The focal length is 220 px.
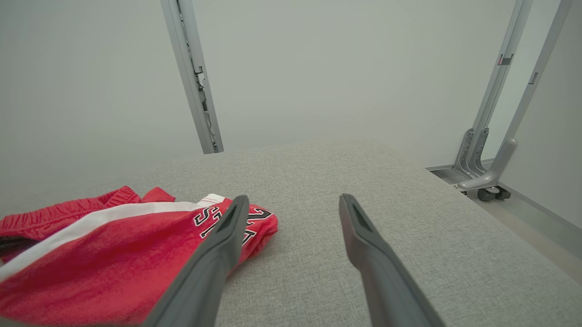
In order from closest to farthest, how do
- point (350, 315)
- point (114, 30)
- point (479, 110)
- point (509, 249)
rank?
point (350, 315)
point (509, 249)
point (114, 30)
point (479, 110)

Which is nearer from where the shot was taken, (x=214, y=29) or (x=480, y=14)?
(x=214, y=29)

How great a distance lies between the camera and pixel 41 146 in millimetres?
626

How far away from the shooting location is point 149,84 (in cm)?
60.7

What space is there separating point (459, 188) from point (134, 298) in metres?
0.968

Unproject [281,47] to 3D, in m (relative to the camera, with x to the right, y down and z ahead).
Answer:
(-0.026, -0.384, 0.625)

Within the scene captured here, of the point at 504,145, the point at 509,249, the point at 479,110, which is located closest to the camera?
the point at 509,249

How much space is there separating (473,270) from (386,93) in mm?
686

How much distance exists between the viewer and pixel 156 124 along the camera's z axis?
2.179ft

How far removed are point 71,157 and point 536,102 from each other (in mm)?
1437

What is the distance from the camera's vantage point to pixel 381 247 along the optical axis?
0.244 feet

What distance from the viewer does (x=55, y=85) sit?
0.562m

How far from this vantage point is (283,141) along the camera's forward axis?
778 mm

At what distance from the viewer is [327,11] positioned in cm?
59.8

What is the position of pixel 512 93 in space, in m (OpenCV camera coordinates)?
(0.809, -0.326, 0.775)

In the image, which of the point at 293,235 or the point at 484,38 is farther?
the point at 484,38

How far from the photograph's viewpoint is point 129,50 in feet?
1.835

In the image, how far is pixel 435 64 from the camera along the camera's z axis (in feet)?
2.368

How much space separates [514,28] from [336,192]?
948mm

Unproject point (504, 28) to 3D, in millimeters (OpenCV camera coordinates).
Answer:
(706, -512, 691)

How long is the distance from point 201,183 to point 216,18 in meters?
0.490

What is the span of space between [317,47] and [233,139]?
0.379m

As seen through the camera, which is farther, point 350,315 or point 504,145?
point 504,145
